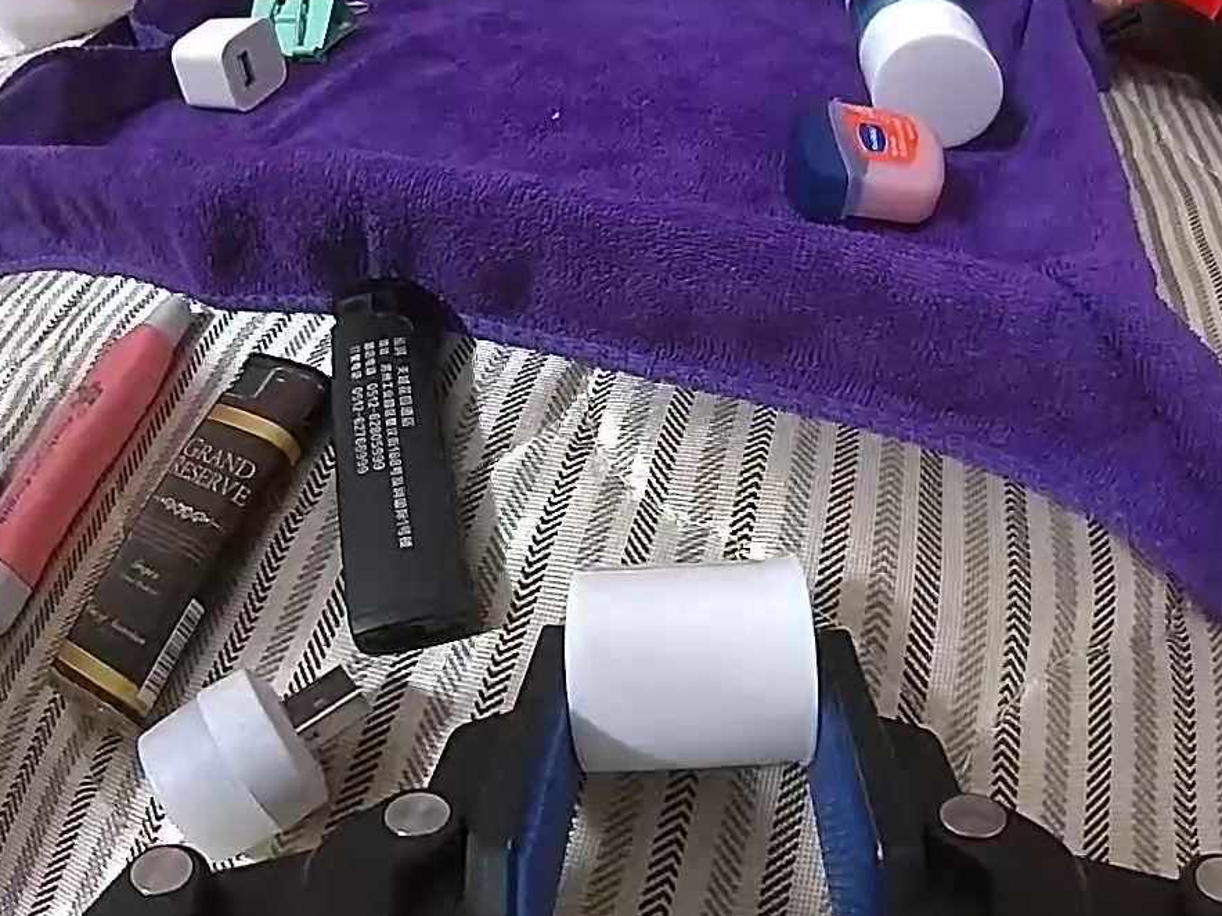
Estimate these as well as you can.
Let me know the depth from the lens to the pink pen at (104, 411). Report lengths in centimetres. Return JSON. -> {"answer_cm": 14.8}
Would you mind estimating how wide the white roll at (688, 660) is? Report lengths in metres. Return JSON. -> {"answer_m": 0.031}
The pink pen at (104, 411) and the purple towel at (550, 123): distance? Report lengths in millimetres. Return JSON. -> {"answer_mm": 138}
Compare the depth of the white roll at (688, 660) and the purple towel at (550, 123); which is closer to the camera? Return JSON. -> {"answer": "white roll"}
